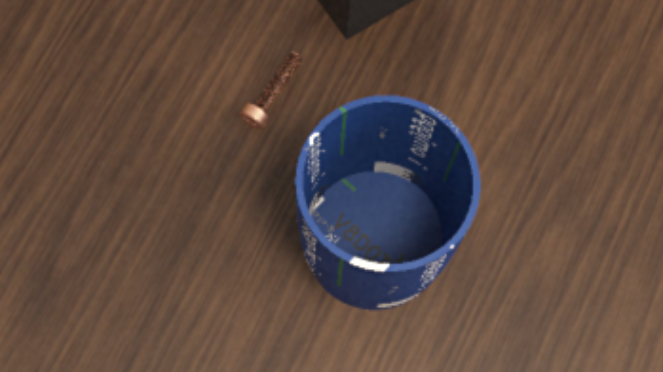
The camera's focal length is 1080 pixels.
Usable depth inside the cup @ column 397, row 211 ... 57 mm
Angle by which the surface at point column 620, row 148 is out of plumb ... 90 deg
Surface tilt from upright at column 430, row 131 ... 0 deg
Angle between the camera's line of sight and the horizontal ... 72 deg
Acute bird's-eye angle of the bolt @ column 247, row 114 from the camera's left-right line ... 58 deg
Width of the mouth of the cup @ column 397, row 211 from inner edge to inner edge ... 47 mm
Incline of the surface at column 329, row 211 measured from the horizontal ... 0 deg
